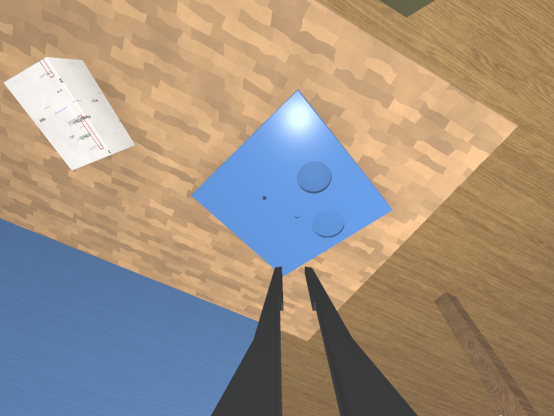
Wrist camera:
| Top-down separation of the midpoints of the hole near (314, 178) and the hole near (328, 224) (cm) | 7.5 |
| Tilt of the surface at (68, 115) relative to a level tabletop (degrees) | 0 |
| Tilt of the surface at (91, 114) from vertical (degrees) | 0 |
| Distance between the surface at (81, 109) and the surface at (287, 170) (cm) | 25.1 |
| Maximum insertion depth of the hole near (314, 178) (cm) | 0.7 |
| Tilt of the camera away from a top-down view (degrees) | 29 |
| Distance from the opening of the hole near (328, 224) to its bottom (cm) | 0.4 |
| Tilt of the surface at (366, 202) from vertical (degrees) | 90 |
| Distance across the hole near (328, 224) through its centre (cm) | 4.6 |
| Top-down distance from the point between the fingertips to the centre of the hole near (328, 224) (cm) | 10.6 |
